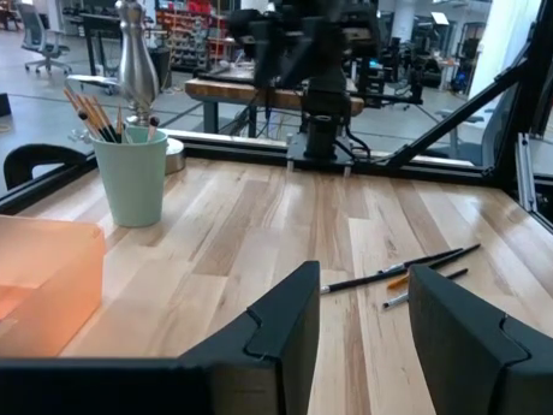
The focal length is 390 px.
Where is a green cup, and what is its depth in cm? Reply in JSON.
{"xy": [131, 161], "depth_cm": 43.4}
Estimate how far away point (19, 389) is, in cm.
3.6
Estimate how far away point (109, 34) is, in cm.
452.5
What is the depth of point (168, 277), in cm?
39.7
